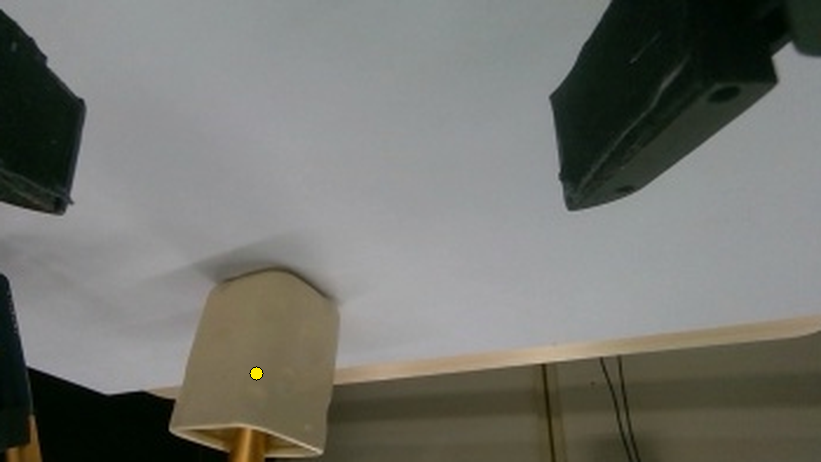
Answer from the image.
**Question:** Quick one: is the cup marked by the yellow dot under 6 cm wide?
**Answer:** no

